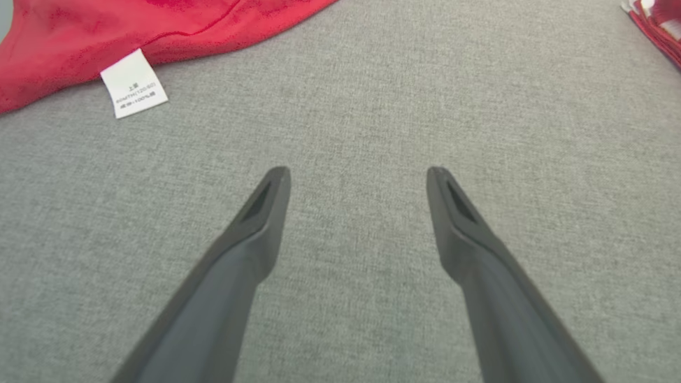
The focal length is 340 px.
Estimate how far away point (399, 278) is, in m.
0.14
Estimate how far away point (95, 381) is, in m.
0.12
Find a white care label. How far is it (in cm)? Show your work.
Pixel: (134, 87)
Edges: (109, 92), (155, 74)
Apparent size = sqrt((155 - 109)^2 + (92 - 74)^2) = 49 px
True size ≈ 2.7 cm
Distance = focal length * true size / apparent size = 340 * 2.7 / 49 = 18.7 cm
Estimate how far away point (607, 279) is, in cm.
14.3
